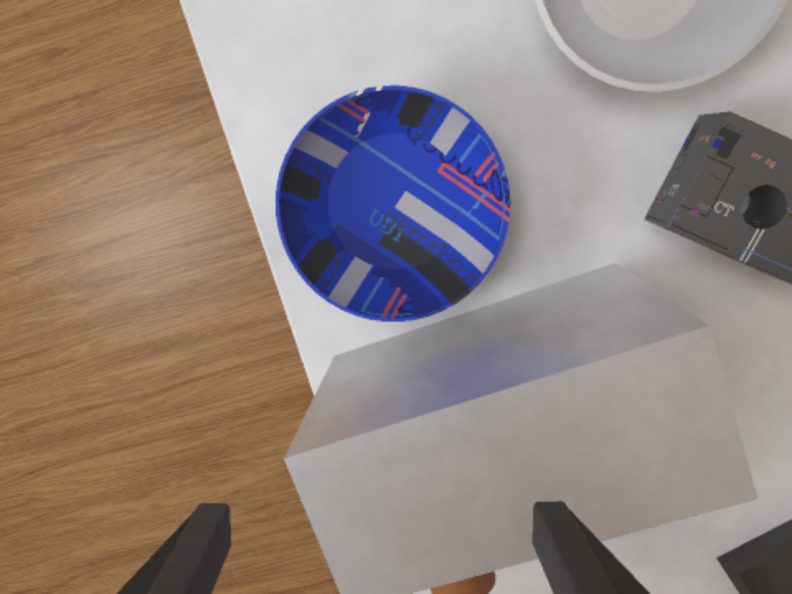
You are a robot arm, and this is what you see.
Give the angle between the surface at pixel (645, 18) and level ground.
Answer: approx. 0 deg
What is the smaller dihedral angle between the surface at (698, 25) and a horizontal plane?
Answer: approx. 44 deg
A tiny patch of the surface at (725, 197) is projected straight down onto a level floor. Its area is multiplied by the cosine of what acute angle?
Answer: approx. 0 deg
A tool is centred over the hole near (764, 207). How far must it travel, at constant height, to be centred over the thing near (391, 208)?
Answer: approx. 162mm
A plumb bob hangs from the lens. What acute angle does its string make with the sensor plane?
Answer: approx. 77 deg
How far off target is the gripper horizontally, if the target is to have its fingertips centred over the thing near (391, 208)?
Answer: approx. 60mm
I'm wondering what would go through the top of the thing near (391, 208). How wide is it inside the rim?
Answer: approx. 103mm
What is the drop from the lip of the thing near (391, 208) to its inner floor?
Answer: approx. 28mm
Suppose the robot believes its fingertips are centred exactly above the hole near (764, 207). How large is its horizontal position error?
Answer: approx. 165mm
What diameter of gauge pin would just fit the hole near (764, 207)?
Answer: approx. 19mm
